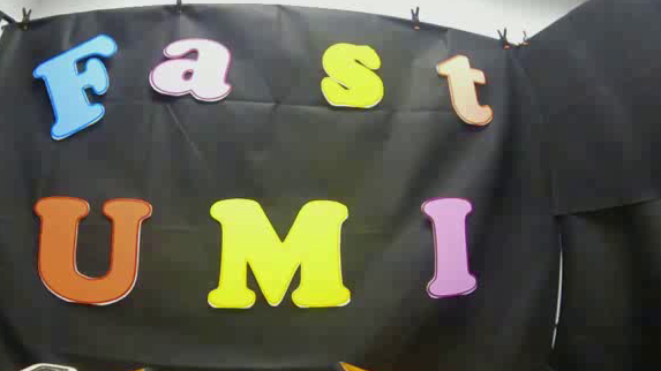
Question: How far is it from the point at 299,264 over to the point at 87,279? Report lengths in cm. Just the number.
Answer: 50.5

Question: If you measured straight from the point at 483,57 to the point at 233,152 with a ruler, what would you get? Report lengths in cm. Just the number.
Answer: 87.6

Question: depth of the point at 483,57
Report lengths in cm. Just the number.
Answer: 108.2

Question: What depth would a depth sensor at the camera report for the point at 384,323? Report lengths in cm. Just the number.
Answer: 83.1

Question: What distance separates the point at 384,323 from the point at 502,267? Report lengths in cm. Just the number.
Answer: 38.7

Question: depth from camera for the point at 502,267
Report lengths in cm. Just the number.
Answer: 93.7

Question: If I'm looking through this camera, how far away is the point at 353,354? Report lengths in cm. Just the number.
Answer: 79.8

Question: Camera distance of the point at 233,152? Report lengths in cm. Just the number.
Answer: 89.4

